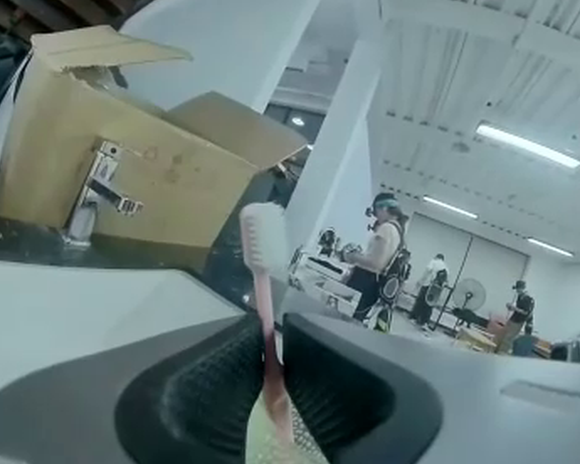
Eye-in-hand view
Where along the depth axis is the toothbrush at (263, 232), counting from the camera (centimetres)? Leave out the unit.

10.1

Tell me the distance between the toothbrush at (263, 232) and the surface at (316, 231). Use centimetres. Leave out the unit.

159.7

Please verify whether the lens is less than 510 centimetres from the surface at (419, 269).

yes

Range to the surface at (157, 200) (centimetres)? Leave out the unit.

47.2

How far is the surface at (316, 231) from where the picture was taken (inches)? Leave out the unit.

66.4

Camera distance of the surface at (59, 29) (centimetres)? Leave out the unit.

102.4

